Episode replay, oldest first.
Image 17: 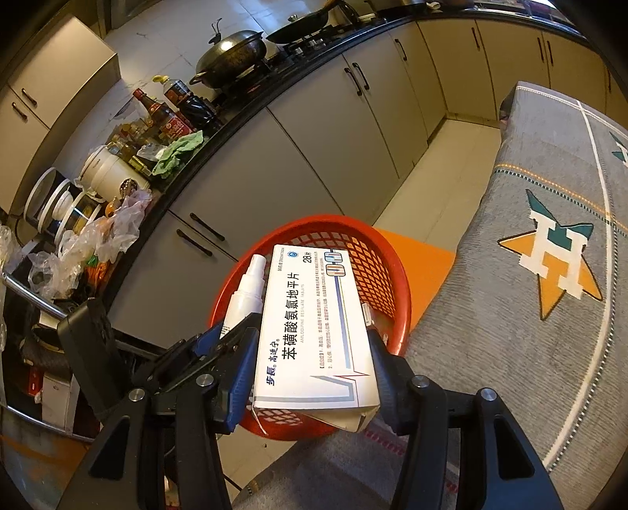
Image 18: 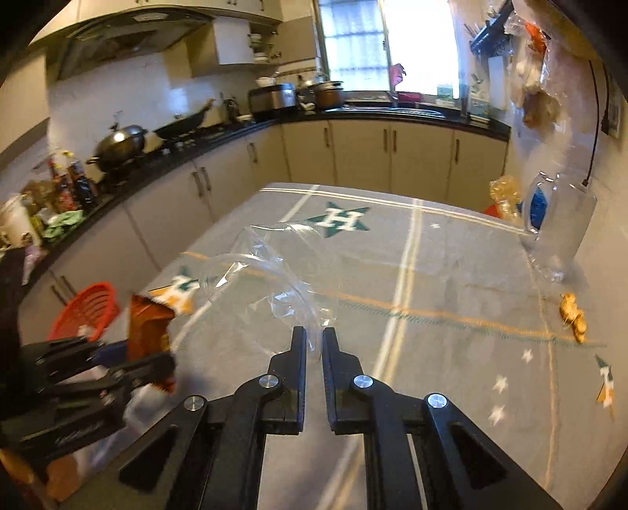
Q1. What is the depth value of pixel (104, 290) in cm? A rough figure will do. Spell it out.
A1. thirty-four centimetres

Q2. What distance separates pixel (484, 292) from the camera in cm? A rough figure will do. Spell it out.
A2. twenty-four centimetres

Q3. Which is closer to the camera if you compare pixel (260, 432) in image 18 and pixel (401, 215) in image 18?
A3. pixel (260, 432) in image 18

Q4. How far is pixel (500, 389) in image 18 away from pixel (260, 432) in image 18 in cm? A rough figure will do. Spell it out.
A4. twenty-two centimetres

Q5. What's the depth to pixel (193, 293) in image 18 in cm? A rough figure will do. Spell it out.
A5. twenty-nine centimetres

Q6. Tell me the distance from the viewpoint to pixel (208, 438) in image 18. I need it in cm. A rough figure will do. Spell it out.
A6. six centimetres

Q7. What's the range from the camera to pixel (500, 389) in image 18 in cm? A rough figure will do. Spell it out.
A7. fifteen centimetres

